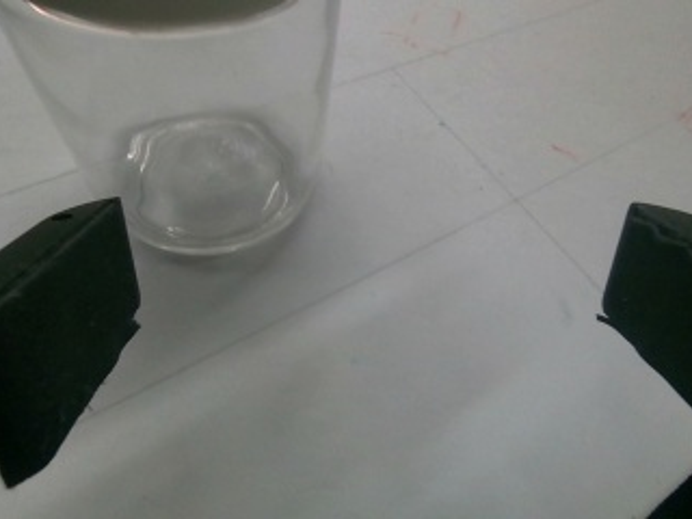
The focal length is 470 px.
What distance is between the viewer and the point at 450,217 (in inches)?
7.37

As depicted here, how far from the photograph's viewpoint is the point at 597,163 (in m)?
0.213

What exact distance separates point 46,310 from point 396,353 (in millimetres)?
111

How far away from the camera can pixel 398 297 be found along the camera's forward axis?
0.546 feet

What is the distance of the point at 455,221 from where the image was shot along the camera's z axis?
7.35 inches

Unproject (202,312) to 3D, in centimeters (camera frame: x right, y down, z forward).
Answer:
(-4.8, 1.8, 15.6)

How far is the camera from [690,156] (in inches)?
8.76

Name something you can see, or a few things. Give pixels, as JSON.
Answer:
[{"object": "jar", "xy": [191, 120]}]

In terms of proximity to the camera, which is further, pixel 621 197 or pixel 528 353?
pixel 621 197

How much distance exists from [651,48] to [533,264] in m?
0.180

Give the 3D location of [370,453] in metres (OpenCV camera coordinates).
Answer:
(0.007, 0.057, 0.138)

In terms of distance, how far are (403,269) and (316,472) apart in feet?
0.247

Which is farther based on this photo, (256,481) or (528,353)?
(528,353)

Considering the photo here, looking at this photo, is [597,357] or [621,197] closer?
[597,357]

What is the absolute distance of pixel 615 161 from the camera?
0.215 m

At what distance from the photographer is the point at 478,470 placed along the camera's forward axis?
13.9 centimetres

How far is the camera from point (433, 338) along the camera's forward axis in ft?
0.523

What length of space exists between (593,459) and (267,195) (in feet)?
0.469
